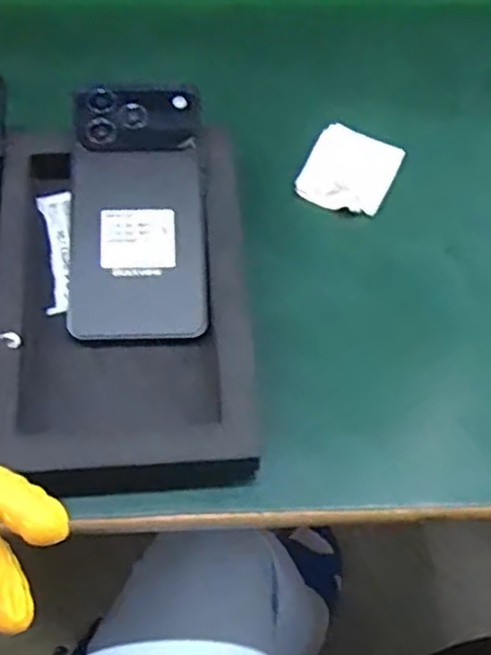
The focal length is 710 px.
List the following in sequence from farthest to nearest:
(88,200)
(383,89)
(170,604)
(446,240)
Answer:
(170,604), (383,89), (446,240), (88,200)

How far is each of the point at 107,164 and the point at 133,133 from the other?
23mm

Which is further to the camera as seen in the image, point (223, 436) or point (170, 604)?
point (170, 604)

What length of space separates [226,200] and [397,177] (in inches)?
4.71

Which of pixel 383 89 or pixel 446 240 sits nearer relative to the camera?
pixel 446 240

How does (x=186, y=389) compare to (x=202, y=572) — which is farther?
(x=202, y=572)

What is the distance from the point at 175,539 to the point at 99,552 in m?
0.069

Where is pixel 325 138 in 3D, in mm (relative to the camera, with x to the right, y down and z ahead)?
(52, -121, 483)

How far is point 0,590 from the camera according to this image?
25.4cm

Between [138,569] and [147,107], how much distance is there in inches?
15.01

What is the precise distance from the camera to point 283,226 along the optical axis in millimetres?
452

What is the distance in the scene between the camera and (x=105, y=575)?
62.0 cm

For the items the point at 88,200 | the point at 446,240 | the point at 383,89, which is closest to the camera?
the point at 88,200

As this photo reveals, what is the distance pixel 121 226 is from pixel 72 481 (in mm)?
150

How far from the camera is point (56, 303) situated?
16.05 inches

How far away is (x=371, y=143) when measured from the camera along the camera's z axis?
18.93 inches

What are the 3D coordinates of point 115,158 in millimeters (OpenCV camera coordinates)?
(-78, -99, 439)

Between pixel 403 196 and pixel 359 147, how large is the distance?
4.2 centimetres

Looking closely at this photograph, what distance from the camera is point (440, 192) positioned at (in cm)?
48.6

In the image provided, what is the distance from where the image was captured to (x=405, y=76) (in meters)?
0.536

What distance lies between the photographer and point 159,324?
1.309 feet

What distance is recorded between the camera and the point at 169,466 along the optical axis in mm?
347

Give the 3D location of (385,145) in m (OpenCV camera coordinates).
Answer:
(0.090, -0.116, 0.482)
